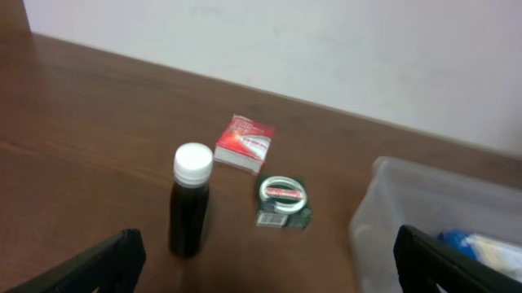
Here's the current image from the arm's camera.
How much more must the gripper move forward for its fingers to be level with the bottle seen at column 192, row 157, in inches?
4.4 inches from the fingertips.
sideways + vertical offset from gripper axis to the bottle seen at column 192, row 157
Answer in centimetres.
The gripper should go 5.4 centimetres to the left and 2.6 centimetres down.
